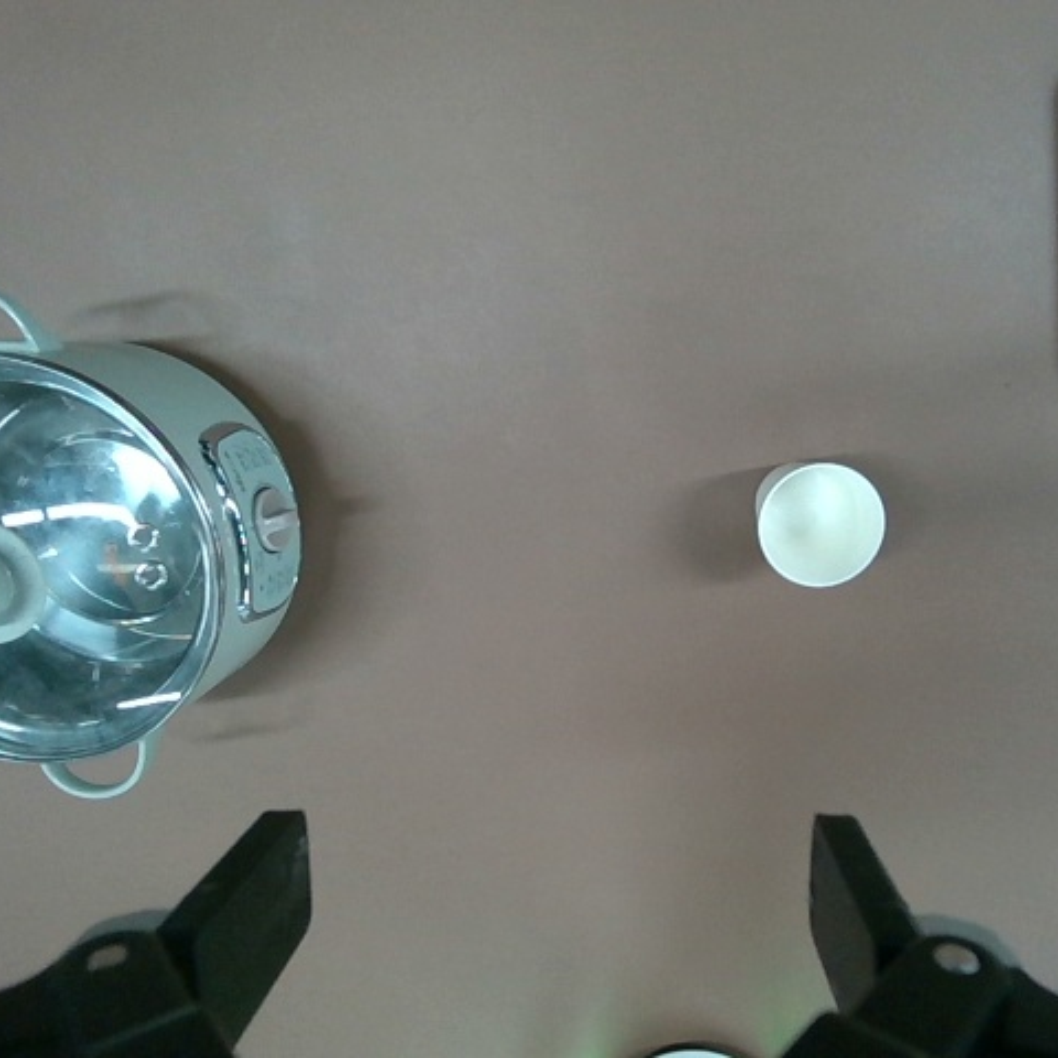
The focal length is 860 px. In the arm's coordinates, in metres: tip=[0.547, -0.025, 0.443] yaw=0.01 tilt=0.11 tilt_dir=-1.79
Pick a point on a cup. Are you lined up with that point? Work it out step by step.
Cup: pixel (818, 508)
Going straight down, the gripper lands at: (613, 505)
Offset right in the picture ≈ 0.129 m
Offset up in the picture ≈ 0.008 m
Picture right, in the arm's axes = (cos(yaw), sin(yaw)) = (cos(0.01), sin(0.01)) = (1.000, 0.010)
Picture up, in the arm's axes = (-sin(yaw), cos(yaw)) = (-0.010, 1.000)
Move = offset right · picture right + offset up · picture up = 0.129 · (1.000, 0.010) + 0.008 · (-0.010, 1.000) = (0.129, 0.009) m
Target = tip + move = (0.547, -0.025) + (0.129, 0.009) = (0.676, -0.016) m
Length of the move = √(0.129² + 0.009²) = 0.129 m
Lined up (within 0.02 m)? 0.129 ≥ 0.02, so no
